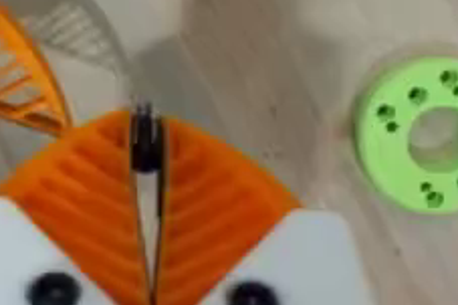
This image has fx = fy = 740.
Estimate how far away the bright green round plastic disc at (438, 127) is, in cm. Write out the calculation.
Actual span ~ 8.7 cm
Endpoints: (438, 59), (438, 213)
Span in the image = 213 - 59 = 154 px
Depth = focal length * actual span / span in the image = 740 * 8.7 / 154 = 41.8 cm
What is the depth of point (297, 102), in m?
0.43
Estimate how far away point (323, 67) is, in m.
0.42
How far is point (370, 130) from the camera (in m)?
0.41
